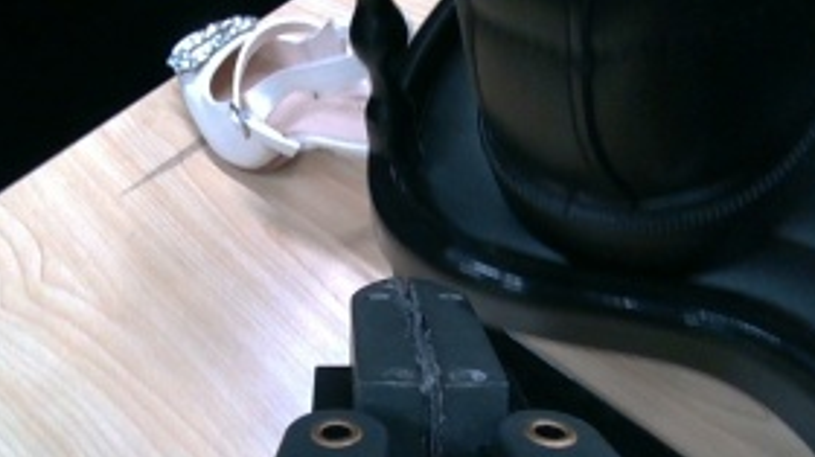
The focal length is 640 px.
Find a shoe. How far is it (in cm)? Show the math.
Location: (272, 74)
Edges: (269, 21), (269, 167)
Span in pixels = 167 - 21 = 146 px
Physical span ≈ 7.7 cm
Depth = focal length · physical span / span in pixels = 640 · 7.7 / 146 = 33.8 cm
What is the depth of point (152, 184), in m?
0.380
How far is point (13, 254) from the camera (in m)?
0.366
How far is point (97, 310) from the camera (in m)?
0.331
